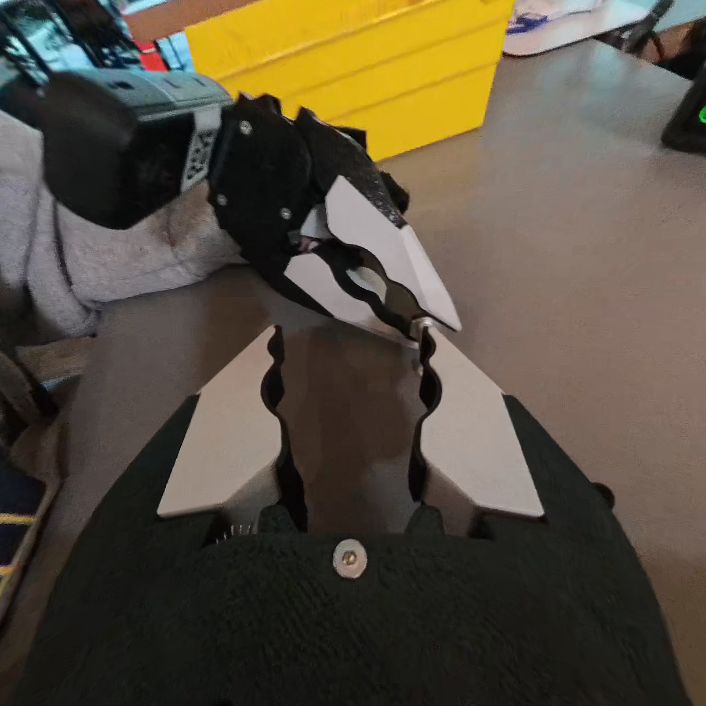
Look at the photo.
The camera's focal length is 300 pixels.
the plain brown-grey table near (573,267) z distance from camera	199 mm.
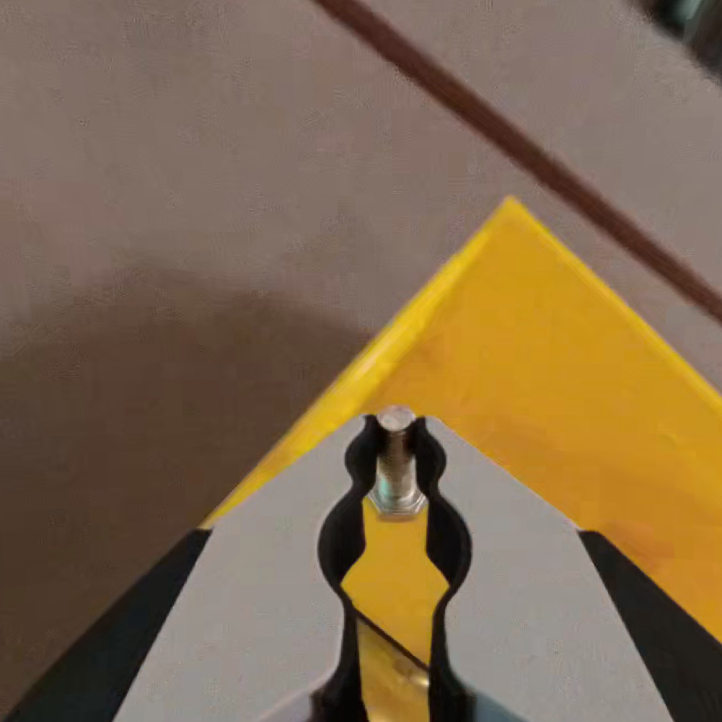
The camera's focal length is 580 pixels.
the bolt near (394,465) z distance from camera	138 mm.
